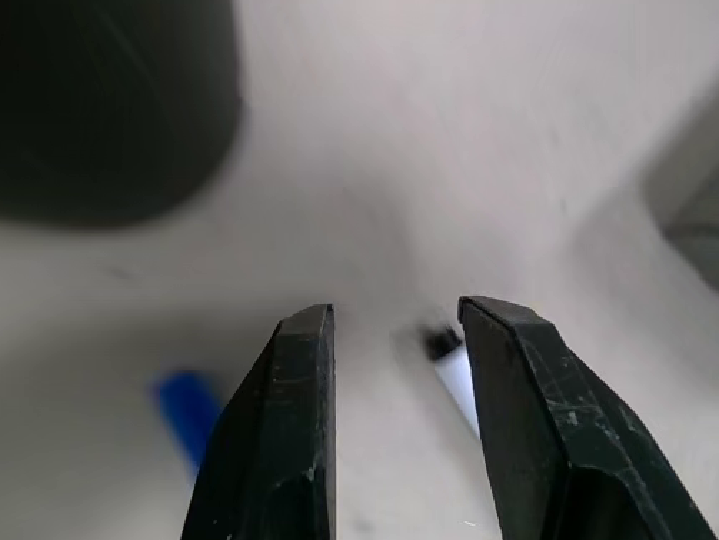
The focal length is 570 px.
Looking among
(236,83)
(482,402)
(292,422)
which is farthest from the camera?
(236,83)

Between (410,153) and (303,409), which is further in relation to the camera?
(410,153)

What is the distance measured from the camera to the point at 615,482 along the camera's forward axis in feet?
0.20

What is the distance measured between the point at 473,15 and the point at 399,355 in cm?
8.0

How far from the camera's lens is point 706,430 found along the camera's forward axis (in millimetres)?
131

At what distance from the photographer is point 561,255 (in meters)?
0.13

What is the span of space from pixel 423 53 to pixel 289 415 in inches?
3.64

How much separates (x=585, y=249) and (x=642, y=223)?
0.050 ft

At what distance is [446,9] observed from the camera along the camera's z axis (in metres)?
0.13

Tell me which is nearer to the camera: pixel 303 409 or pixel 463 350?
pixel 303 409

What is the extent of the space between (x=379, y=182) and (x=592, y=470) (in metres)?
0.08

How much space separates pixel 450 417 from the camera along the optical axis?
0.408 feet

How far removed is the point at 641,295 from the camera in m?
0.13

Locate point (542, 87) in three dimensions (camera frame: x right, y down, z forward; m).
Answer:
(0.042, -0.042, 0.130)

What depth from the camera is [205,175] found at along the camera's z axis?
0.396 feet

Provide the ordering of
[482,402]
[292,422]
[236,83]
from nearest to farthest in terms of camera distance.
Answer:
[292,422]
[482,402]
[236,83]

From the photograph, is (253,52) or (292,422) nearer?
(292,422)

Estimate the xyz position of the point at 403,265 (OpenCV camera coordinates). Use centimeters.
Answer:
(1.0, -0.1, 12.7)

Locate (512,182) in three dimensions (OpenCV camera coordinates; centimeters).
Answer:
(3.5, -2.0, 13.0)

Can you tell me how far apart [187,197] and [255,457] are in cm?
7.2

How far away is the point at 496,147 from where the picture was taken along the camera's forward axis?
12.9 centimetres

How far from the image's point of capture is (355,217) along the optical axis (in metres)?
0.13

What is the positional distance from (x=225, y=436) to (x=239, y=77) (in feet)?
0.27
